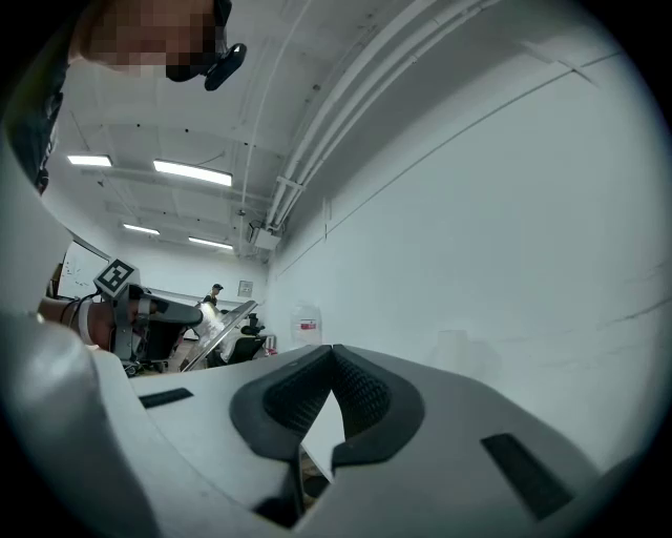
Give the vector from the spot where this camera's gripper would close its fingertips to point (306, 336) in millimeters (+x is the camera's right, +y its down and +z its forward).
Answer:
(-274, 708, 1449)

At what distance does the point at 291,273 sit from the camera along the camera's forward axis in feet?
9.82

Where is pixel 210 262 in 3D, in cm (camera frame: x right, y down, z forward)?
(-445.3, -7.1, 491.7)

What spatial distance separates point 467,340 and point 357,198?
4.706 feet

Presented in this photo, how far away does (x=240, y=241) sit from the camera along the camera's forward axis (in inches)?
172.95

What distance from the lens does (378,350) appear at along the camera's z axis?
3.042 feet

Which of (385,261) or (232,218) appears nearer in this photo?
(385,261)

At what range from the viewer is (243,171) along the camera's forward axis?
2.67m

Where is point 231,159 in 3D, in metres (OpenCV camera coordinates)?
(-1.923, -1.994, 2.368)

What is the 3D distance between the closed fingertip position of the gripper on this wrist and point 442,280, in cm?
80.1

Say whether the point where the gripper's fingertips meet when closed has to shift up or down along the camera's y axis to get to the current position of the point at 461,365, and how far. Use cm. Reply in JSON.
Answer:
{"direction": "down", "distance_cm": 35.8}

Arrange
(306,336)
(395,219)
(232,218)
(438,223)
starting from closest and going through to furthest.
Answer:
(438,223) < (395,219) < (306,336) < (232,218)

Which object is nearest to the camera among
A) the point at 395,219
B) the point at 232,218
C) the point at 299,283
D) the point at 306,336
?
the point at 395,219

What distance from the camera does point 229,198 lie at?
10.420 ft

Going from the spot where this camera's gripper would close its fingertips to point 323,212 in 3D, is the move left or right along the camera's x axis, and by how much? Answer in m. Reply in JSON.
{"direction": "left", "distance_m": 0.115}

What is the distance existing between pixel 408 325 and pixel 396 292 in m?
0.21

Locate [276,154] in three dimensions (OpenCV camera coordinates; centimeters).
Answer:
(-100.0, -194.4, 240.0)

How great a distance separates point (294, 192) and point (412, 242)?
1.82m

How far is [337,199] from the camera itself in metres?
1.88

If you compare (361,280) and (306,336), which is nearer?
(361,280)

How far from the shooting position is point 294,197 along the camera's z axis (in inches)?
86.46

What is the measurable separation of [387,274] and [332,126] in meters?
1.41

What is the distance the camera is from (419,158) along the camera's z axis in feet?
2.98

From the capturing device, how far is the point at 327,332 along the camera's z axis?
4.985 ft

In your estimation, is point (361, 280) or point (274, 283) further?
point (274, 283)

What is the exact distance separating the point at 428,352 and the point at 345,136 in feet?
9.30

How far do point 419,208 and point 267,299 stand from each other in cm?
527.1
